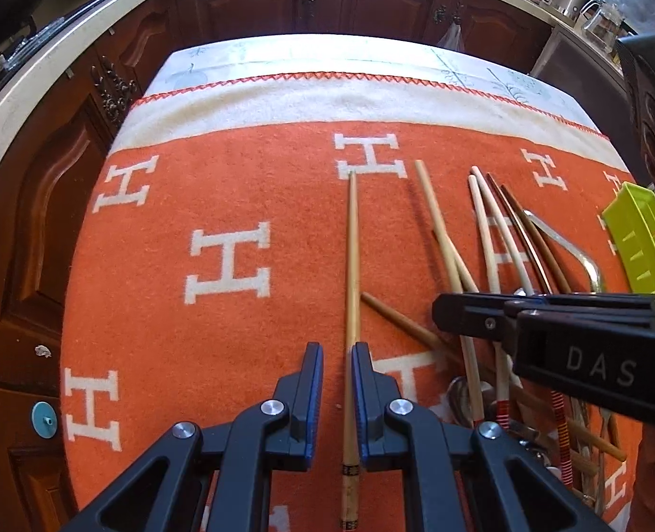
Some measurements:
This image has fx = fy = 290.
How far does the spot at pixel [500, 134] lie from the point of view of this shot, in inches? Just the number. 8.4
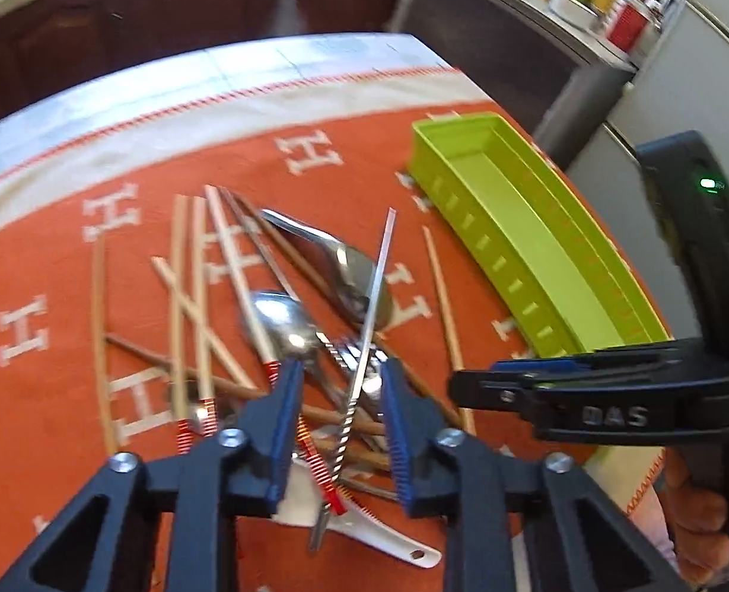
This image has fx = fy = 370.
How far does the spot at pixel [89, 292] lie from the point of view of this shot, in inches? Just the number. 7.6
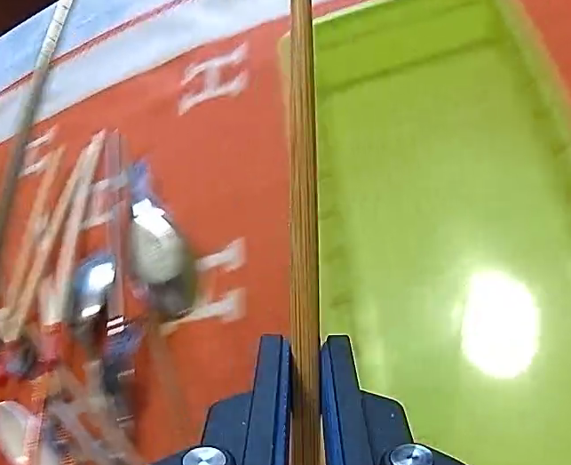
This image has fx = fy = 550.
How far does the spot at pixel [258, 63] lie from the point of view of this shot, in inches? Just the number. 13.1
